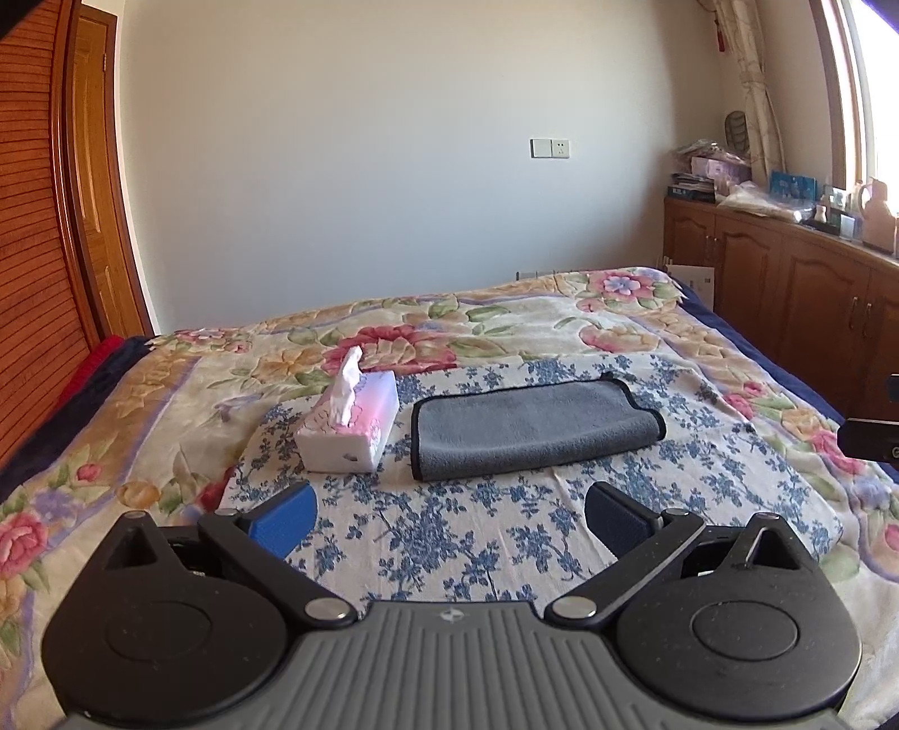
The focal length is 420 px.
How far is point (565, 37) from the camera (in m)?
1.253
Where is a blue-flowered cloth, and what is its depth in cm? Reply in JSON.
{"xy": [388, 535], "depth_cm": 36.7}
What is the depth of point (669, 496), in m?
0.371
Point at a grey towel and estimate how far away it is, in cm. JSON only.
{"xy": [513, 429], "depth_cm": 49.1}
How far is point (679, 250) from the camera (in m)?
1.619
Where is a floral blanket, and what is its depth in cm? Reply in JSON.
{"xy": [163, 447], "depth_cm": 53.2}
